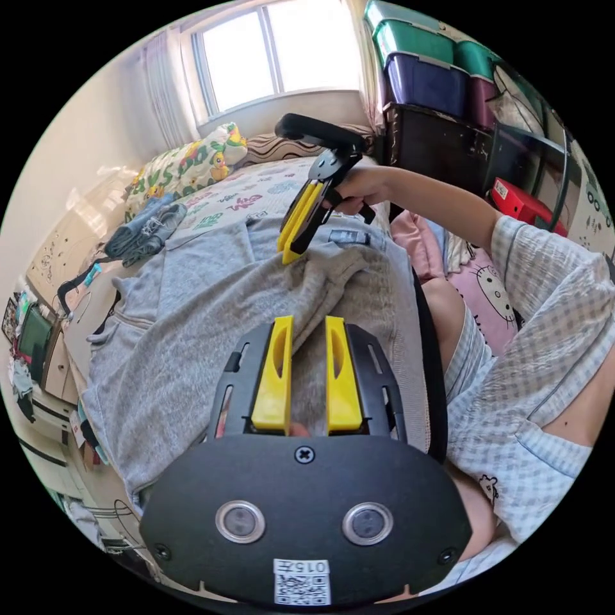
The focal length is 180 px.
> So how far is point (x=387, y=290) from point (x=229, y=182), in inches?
47.1in
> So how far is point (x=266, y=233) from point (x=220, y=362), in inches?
13.1in
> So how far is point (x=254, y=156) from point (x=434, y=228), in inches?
58.0in
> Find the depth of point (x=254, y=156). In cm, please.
112.5cm
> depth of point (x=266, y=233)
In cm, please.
41.9cm
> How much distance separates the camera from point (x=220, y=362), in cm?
22.2cm
